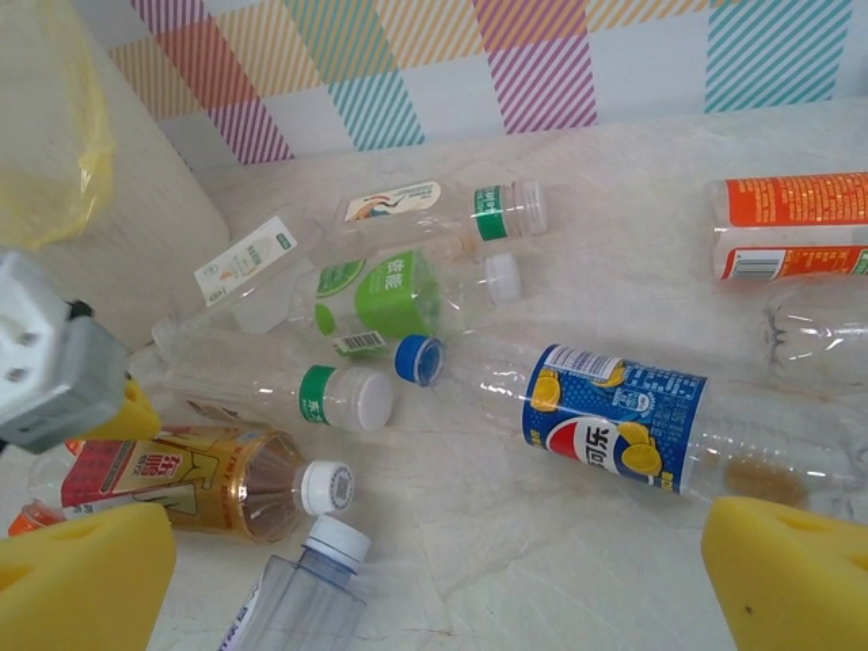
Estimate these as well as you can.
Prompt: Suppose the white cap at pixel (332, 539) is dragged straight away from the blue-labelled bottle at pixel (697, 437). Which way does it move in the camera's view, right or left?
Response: left

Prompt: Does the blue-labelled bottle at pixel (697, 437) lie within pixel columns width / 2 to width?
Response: yes

